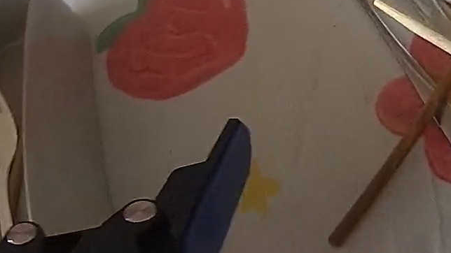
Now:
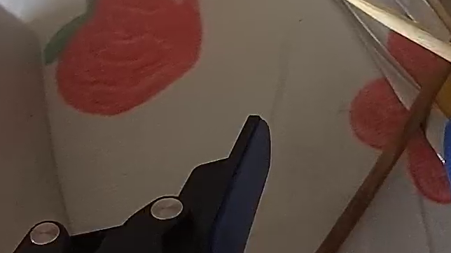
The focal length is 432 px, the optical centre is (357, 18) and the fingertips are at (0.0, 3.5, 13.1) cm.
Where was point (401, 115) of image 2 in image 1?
[419, 107]
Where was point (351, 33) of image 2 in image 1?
[378, 38]
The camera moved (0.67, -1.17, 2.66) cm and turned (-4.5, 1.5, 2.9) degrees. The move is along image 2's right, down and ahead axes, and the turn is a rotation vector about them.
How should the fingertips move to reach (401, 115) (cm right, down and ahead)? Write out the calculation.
Same point in image 1: (419, 107)
Lens distortion: small
Corrected for the turn = (419, 107) rotated by (4.5, -1.5, -2.9) degrees = (410, 69)
Parallax in y = 69 - 115 = -46 px
Pixels from centre = 69 - 18 = 51 px
Depth = (focal length * move down - pixels from centre * move ahead) / parallax = (432 * (-1.17) - 51 * 2.66) / (-46) = (-505.44 - 135.66) / (-46) = -641.1 / (-46) = 13.9 cm
Right of the camera = (x - centre x) * depth / focal length = (401 - 357) * 13.9 / 432 = 1.4 cm
Down from the camera = (y - centre y) * depth / focal length = (115 - 18) * 13.9 / 432 = 3.1 cm
Offset = (right, down, depth) - fingertips = (1.4, 3.1, 13.9) - (0.0, 3.5, 13.1) = (1.4, -0.4, 0.8) cm
Would the fingertips close on that exact spot? maybe
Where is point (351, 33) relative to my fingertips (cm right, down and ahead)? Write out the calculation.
Same point in image 1: (378, 38)
Lens distortion: small
Corrected for the turn = (378, 38) rotated by (4.5, -1.5, -2.9) degrees = (367, 3)
Parallax in y = 3 - 33 = -30 px
Pixels from centre = 3 - 18 = -15 px
Depth = (focal length * move down - pixels from centre * move ahead) / parallax = (432 * (-1.17) - (-15) * 2.66) / (-30) = (-505.44 - (-39.9)) / (-30) = -465.54 / (-30) = 15.5 cm
Right of the camera = (x - centre x) * depth / focal length = (351 - 357) * 15.5 / 432 = -0.2 cm
Down from the camera = (y - centre y) * depth / focal length = (33 - 18) * 15.5 / 432 = 0.5 cm
Offset = (right, down, depth) - fingertips = (-0.2, 0.5, 15.5) - (0.0, 3.5, 13.1) = (-0.2, -3.0, 2.4) cm
Would the fingertips close on that exact spot? no
